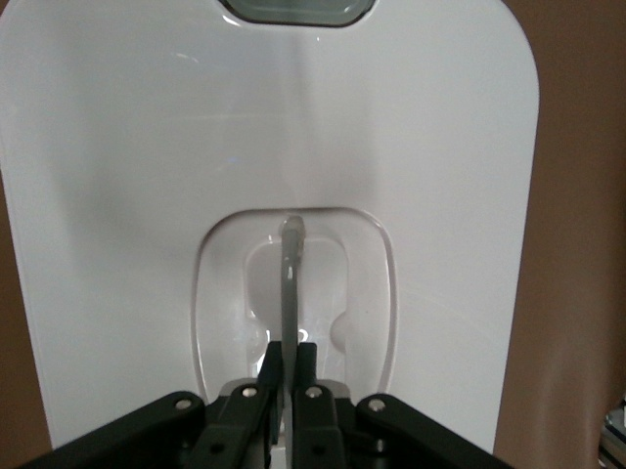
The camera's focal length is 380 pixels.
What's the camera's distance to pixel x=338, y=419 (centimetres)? 11.1 centimetres
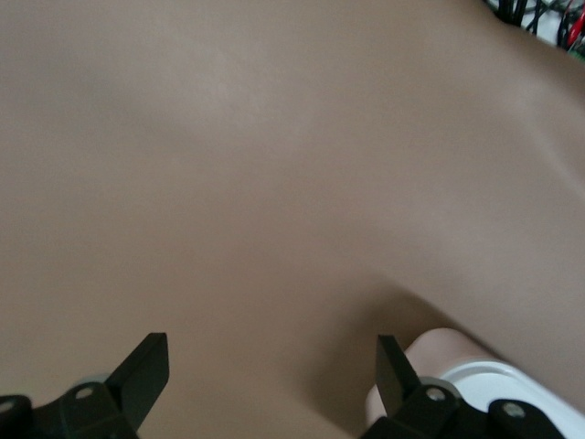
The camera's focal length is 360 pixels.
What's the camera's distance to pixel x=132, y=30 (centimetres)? 49.6 centimetres
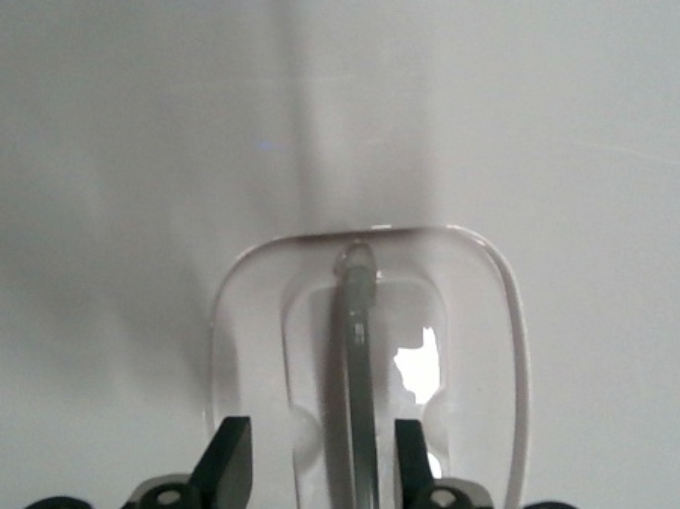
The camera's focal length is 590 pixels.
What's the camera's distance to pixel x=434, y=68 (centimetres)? 17.2 centimetres
